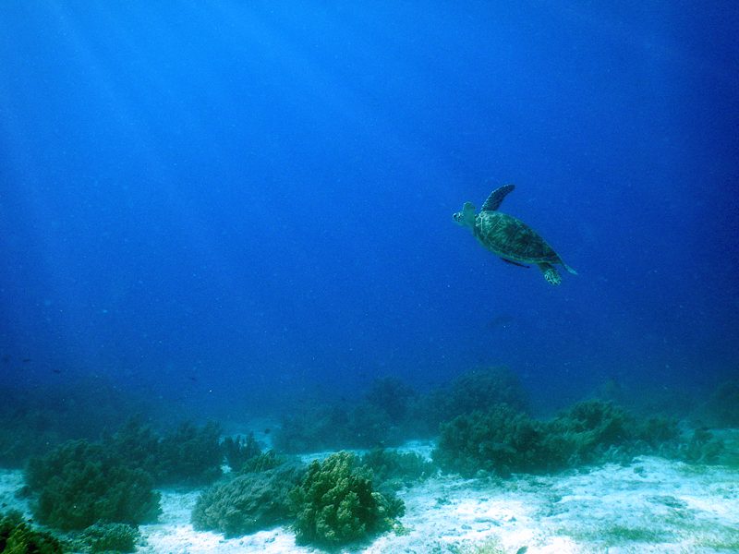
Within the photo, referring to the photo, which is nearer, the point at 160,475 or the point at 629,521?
the point at 629,521

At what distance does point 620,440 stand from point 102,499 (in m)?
11.0

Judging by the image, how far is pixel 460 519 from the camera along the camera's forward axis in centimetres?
537

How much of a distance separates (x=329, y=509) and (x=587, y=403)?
7.72 m

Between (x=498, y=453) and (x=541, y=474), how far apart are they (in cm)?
87

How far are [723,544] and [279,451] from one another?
11.7m

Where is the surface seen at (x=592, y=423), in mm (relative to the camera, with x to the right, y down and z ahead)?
(5592, 3670, 9133)

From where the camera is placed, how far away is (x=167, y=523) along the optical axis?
6898 mm

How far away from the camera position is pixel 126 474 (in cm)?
766

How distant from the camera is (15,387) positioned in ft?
66.7

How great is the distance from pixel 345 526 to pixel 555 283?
231 inches

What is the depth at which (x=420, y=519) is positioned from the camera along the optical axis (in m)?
5.55

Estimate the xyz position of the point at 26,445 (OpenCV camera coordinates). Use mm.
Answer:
(-10833, 5322, 11500)

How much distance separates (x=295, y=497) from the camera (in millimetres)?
5520

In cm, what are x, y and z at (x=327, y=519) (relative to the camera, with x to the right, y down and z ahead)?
(-57, 328, 493)

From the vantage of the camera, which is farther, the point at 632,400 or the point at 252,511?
the point at 632,400

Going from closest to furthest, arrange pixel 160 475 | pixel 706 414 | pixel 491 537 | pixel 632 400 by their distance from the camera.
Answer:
1. pixel 491 537
2. pixel 160 475
3. pixel 706 414
4. pixel 632 400

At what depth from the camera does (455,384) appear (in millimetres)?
15508

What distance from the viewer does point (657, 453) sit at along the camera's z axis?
8273 mm

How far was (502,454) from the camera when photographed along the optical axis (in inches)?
295

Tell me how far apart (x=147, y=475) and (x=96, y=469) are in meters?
0.95

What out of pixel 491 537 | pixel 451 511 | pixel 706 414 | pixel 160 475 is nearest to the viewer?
pixel 491 537

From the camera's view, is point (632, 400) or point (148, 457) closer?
point (148, 457)
